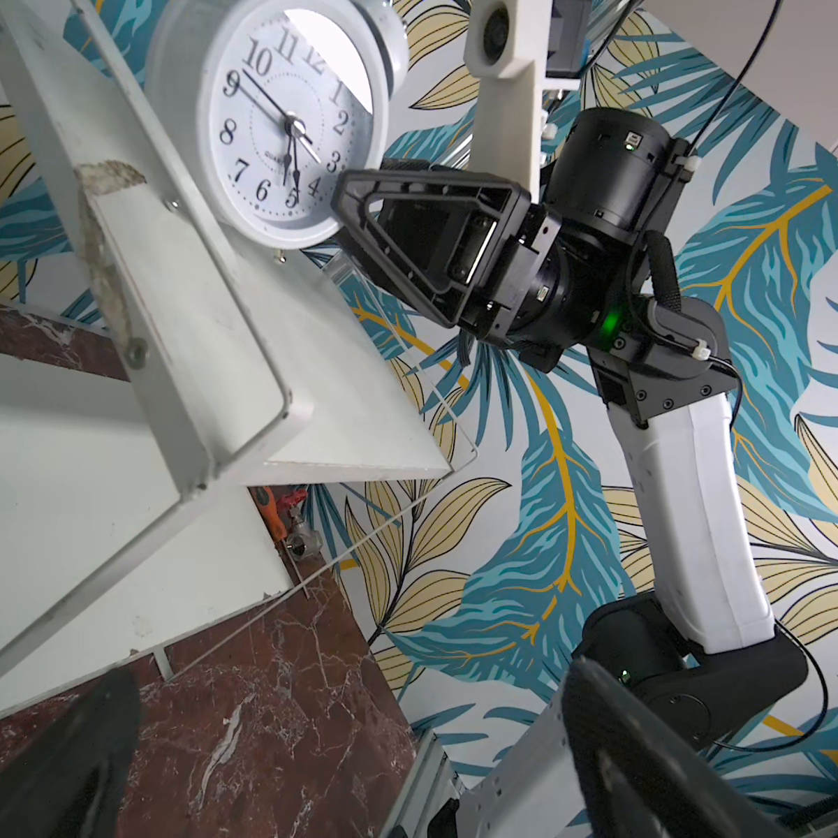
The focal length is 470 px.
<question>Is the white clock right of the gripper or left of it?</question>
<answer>Left</answer>
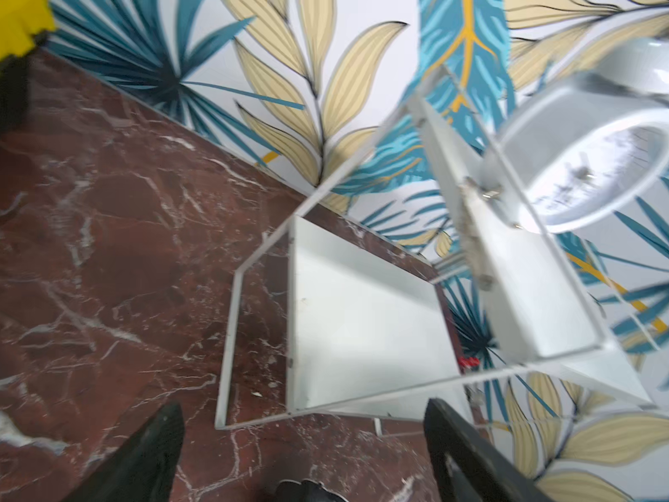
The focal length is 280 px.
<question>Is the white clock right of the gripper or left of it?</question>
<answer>Right</answer>
